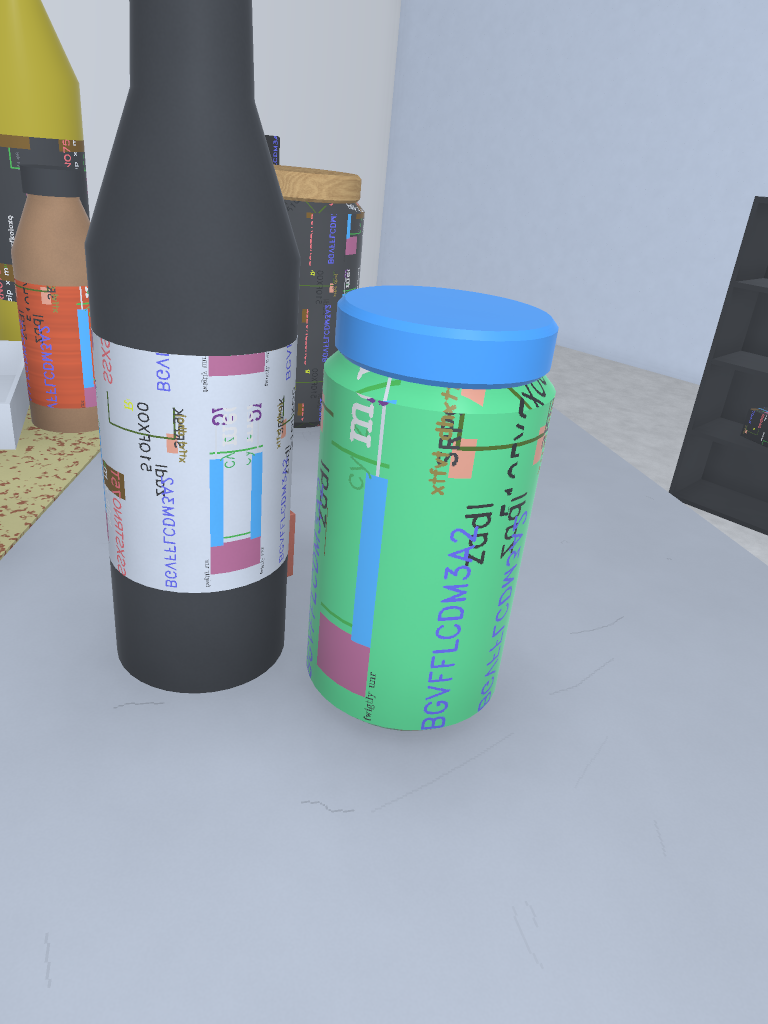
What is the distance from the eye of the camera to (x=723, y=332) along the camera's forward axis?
1.873 metres

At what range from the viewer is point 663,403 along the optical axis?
2.902 meters

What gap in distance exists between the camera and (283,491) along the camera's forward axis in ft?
0.782

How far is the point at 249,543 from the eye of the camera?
0.760ft

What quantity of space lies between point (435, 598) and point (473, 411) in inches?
2.22

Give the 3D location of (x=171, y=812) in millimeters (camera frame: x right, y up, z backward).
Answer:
(-59, -83, -205)

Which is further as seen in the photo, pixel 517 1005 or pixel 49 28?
pixel 49 28

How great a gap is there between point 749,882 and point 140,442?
0.208m

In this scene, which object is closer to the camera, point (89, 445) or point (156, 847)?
point (156, 847)

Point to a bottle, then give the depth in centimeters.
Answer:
(55, 300), 40.1 centimeters

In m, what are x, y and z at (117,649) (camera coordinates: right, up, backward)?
(-0.094, -0.049, -0.263)

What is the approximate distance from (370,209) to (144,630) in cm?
426.8

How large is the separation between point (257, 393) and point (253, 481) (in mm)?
27

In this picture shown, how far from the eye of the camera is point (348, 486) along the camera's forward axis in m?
0.207

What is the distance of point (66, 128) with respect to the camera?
0.512m

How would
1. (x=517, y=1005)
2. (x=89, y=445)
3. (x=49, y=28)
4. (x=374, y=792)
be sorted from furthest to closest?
1. (x=49, y=28)
2. (x=89, y=445)
3. (x=374, y=792)
4. (x=517, y=1005)

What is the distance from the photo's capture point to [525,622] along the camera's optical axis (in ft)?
1.002

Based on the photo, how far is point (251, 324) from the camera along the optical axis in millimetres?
201
